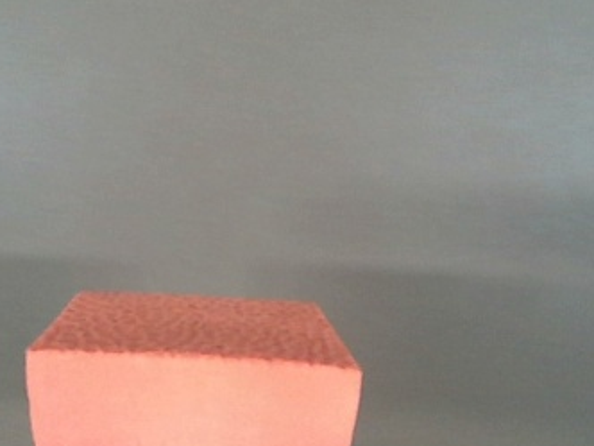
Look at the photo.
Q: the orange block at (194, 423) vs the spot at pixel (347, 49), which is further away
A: I think the spot at pixel (347, 49).
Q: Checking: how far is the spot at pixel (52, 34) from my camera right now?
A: About 31.6 cm from the camera.
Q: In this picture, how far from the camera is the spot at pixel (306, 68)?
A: I'd estimate 32.7 cm.
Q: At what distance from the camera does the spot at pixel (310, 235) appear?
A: About 33.5 cm from the camera.
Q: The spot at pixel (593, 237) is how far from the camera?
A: Roughly 34.6 cm from the viewpoint.
